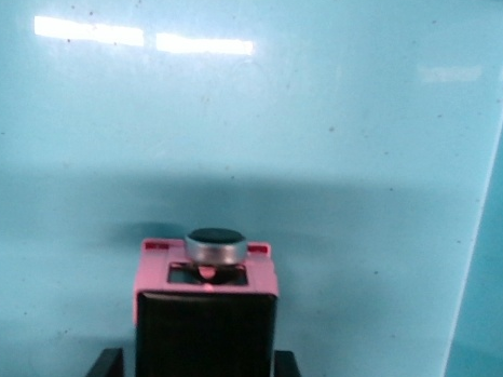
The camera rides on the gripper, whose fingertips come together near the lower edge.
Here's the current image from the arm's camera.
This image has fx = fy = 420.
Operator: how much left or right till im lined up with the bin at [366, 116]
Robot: Right: 0.067 meters.
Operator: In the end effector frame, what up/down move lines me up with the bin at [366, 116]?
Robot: Up: 0.101 meters.
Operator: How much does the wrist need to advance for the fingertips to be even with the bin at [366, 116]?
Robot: Approximately 0.018 meters.
